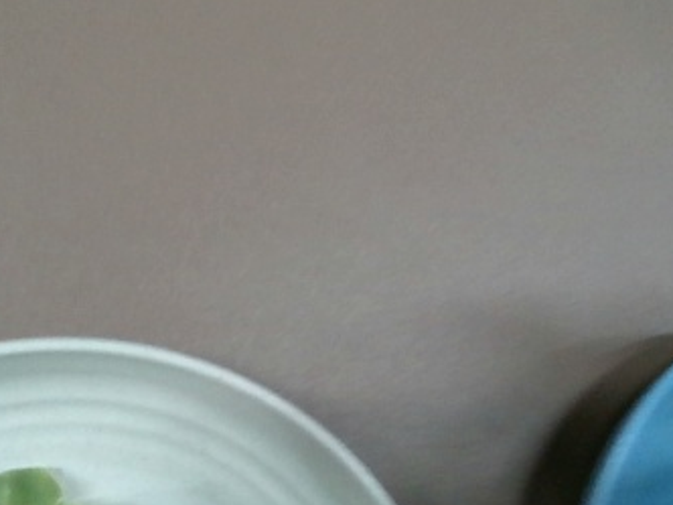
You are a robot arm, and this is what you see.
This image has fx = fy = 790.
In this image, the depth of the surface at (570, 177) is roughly 27.2 centimetres.
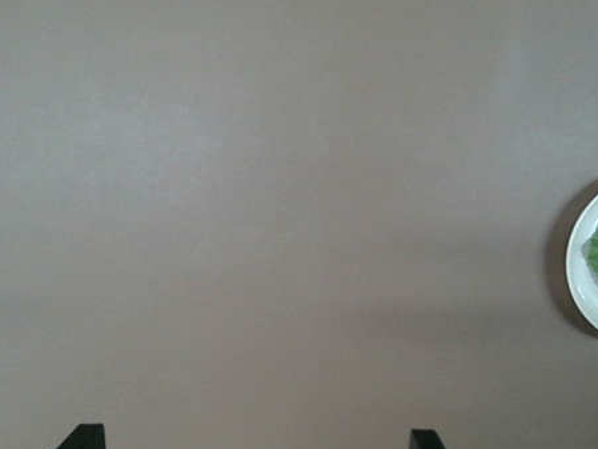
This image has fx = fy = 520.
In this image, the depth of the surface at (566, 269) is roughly 57.5 centimetres.
